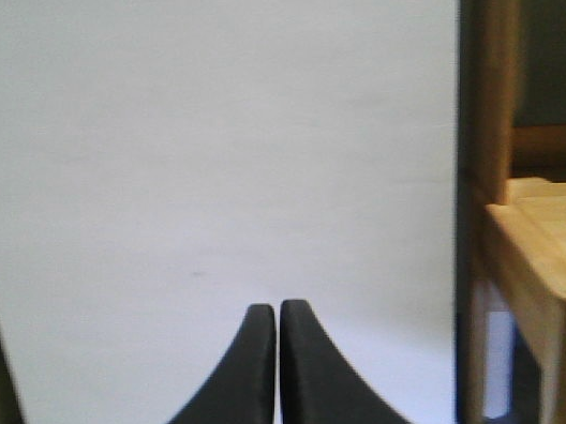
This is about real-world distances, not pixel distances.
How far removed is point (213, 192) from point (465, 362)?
1.746 feet

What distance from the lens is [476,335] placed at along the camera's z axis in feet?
3.071

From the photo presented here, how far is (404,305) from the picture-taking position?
35.38 inches

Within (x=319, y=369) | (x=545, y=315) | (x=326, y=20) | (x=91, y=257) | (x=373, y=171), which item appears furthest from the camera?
(x=91, y=257)

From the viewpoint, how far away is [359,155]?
873mm

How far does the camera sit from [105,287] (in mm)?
1035

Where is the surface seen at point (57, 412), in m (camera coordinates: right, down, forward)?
(-0.495, 0.441, 1.173)

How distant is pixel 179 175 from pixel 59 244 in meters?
0.289

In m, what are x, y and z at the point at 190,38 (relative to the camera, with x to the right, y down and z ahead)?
(-0.148, -0.279, 0.847)

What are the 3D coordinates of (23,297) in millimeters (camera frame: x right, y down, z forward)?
(-523, 172, 1071)

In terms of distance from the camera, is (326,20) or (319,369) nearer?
(319,369)

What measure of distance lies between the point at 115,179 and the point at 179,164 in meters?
0.126

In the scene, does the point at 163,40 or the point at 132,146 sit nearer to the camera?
the point at 163,40

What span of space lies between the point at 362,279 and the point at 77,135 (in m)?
0.555

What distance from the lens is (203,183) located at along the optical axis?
928 mm

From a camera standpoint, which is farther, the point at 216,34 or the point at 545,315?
the point at 216,34

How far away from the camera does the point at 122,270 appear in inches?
39.93

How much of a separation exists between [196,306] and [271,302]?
0.484 feet

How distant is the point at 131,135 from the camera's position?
0.918 m

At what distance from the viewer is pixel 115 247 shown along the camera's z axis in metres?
0.999

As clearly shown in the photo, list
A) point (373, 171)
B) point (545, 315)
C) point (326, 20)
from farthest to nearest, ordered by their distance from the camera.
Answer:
point (373, 171) > point (326, 20) > point (545, 315)

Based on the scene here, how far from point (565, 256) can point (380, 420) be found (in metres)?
0.662

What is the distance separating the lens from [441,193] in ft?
2.730
